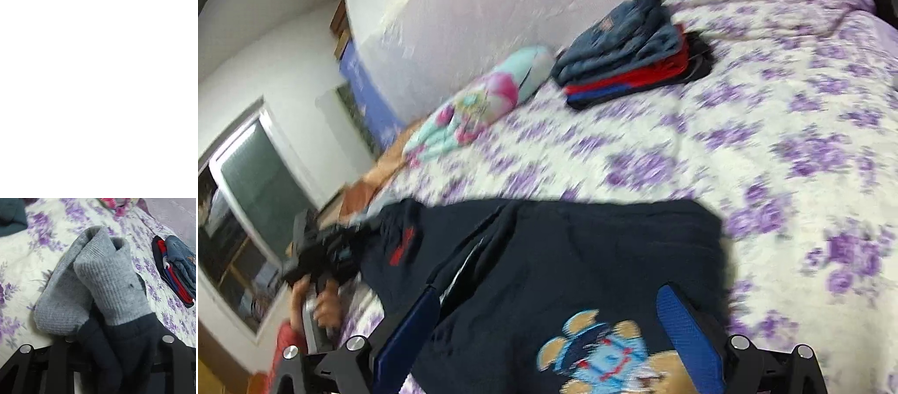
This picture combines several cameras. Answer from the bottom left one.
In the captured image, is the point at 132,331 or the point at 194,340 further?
the point at 194,340

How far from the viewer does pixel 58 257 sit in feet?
0.455

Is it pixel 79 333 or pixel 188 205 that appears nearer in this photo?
pixel 79 333

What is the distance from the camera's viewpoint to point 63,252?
14.7 centimetres

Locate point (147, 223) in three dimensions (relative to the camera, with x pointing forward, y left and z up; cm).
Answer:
(59.9, -22.2, 32.5)

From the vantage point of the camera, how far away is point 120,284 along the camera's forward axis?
0.255ft

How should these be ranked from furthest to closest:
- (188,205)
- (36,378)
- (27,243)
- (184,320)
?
(188,205)
(184,320)
(27,243)
(36,378)

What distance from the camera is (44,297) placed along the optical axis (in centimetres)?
9.6

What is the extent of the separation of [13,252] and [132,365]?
115 mm

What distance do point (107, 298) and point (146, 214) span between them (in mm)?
728

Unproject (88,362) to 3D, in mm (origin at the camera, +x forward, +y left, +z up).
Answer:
(77, 6, -36)

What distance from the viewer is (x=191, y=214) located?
58.0cm

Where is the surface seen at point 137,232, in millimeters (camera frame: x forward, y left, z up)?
(458, -128, 210)

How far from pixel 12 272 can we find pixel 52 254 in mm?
49

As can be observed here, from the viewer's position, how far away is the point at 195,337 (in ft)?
1.358

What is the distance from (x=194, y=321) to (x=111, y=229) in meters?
0.464

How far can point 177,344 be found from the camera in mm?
72

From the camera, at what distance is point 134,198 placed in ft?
1.022

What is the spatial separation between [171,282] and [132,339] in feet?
1.440

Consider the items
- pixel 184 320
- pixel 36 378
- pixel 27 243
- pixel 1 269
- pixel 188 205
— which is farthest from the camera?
pixel 188 205

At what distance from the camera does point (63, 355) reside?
7.4 cm

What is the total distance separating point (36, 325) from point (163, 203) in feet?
2.573

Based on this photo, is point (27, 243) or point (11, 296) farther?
point (27, 243)
